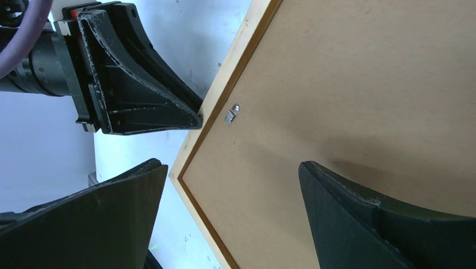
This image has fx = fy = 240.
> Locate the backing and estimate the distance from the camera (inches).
(348, 84), 5.8 inches
